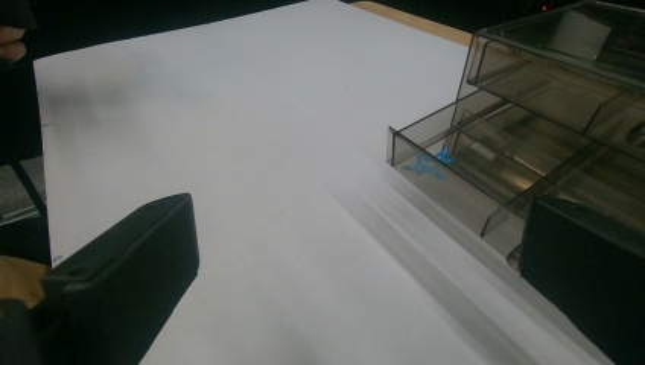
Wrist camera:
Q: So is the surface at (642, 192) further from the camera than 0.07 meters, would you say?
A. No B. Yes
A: B
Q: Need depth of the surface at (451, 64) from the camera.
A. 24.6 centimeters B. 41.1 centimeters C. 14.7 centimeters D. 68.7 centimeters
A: B
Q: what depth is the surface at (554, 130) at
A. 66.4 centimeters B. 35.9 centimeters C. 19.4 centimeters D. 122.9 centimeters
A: C
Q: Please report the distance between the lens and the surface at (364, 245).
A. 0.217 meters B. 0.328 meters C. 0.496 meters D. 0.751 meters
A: A
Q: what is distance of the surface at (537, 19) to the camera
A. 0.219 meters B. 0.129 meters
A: A
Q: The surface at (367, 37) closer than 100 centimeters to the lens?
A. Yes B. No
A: A
